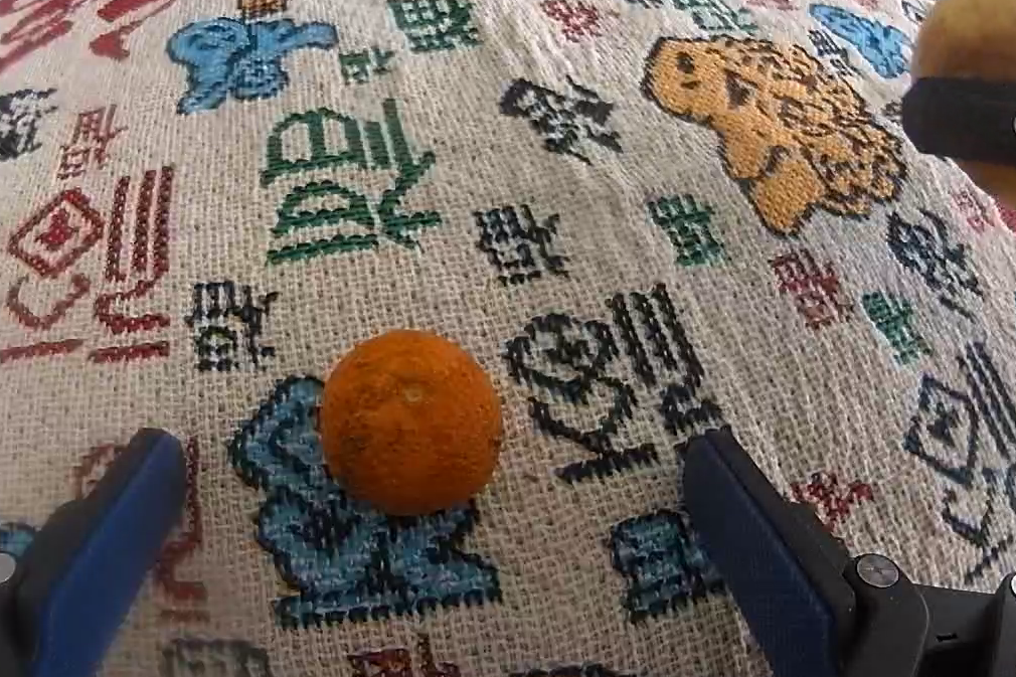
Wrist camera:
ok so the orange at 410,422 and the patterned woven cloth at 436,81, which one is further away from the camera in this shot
The patterned woven cloth.
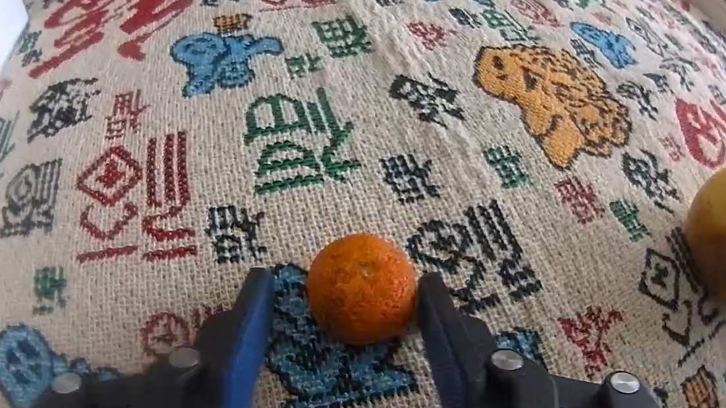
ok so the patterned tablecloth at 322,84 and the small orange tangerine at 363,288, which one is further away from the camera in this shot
The patterned tablecloth.
